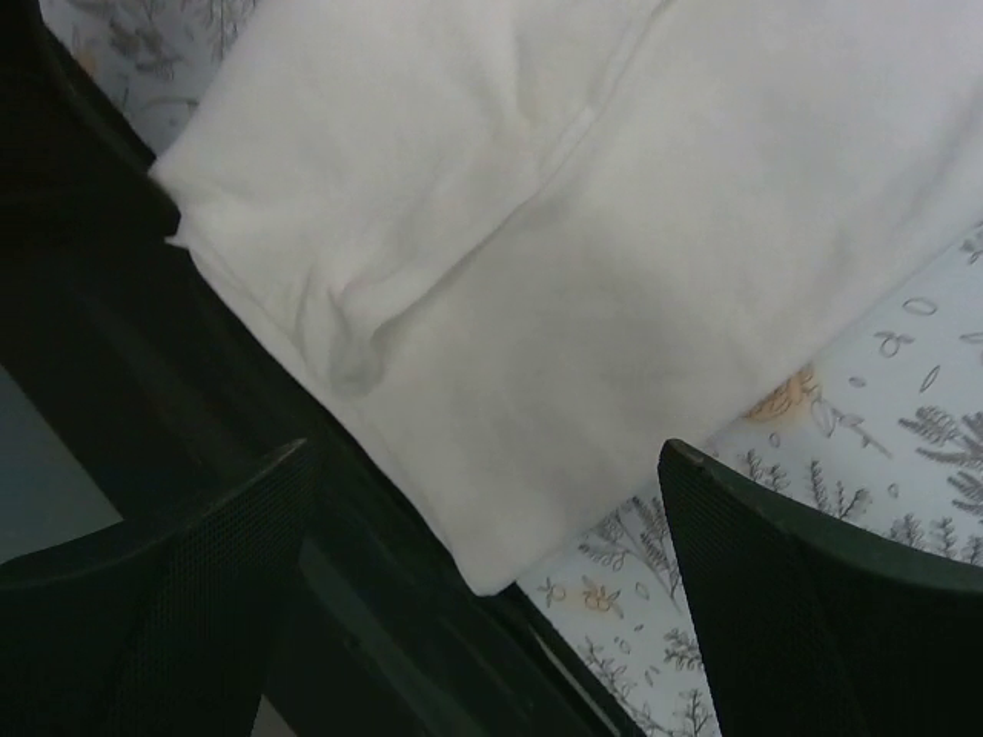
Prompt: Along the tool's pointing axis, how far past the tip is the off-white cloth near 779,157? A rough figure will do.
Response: Approx. 8 cm.

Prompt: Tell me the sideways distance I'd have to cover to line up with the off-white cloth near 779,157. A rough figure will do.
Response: 9 cm right, roughly.

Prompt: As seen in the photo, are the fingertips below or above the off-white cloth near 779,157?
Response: The fingertips appear below the off-white cloth near 779,157 in the photo.

